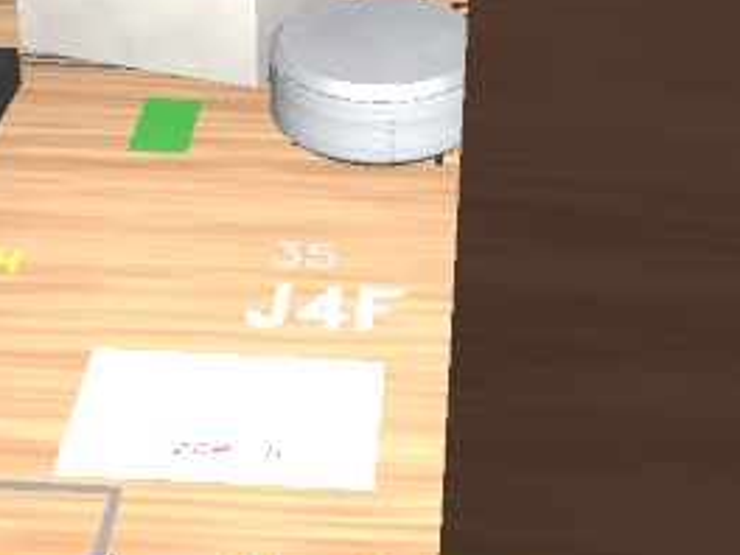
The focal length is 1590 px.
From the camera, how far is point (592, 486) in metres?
0.291

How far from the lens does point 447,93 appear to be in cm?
58.3

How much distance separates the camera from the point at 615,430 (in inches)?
11.14

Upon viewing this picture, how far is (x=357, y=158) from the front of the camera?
0.590 m

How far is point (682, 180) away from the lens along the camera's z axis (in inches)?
9.95

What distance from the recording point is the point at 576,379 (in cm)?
27.8

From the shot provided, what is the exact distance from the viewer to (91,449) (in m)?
0.471

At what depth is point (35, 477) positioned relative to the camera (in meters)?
0.461

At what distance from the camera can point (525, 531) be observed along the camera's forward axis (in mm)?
299
